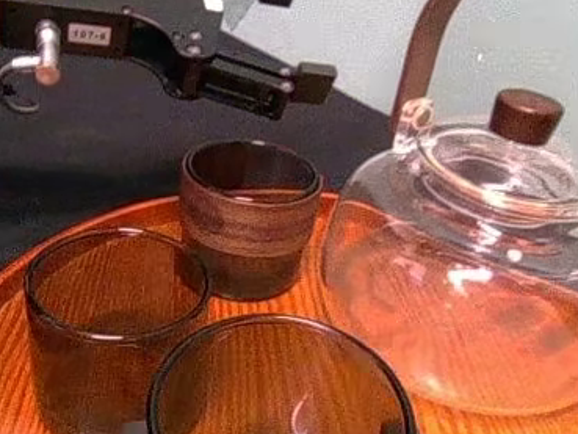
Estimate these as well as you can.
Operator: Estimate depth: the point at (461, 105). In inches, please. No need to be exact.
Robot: Maybe 21 inches.
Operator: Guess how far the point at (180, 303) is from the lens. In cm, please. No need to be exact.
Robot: Roughly 25 centimetres.
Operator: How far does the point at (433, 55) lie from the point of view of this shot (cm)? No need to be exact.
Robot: Looks like 29 centimetres.
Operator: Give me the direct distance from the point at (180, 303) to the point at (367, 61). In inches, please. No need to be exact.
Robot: That's roughly 17 inches.
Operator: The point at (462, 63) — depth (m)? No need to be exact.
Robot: Approximately 0.53 metres.
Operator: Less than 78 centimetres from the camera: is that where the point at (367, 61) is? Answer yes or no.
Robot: yes
